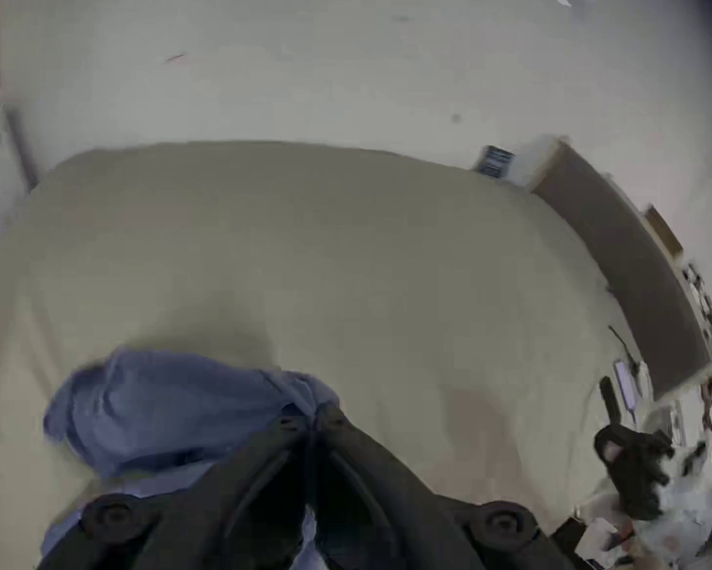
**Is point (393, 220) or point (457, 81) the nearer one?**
point (393, 220)

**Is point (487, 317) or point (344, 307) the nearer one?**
point (344, 307)

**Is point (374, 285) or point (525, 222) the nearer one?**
point (374, 285)

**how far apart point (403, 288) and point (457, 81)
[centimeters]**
83.0 cm

